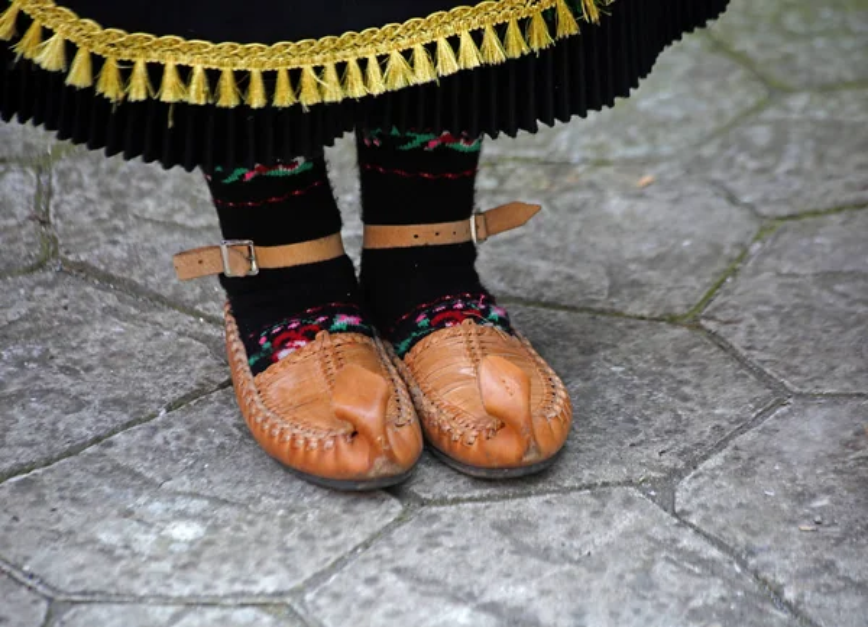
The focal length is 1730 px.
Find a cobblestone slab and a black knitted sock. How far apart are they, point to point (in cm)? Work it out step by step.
Cobblestone slab: pixel (624, 403), depth: about 113.9 cm
Black knitted sock: pixel (421, 200), depth: about 109.3 cm
Gap in the image plane: about 18.6 cm
Depth gap = 113.9 - 109.3 = 4.6 cm
Straight-line distance = sqrt(gap in the image plane^2 + depth gap^2) = sqrt(18.6^2 + 4.6^2) = 19.2 cm
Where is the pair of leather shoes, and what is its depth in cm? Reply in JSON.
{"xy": [392, 394], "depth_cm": 105.2}
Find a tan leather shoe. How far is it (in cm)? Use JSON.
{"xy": [481, 374], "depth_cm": 100.9}
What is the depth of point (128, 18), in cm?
93.2
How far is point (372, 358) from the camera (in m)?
1.076
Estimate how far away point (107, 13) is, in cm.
93.1
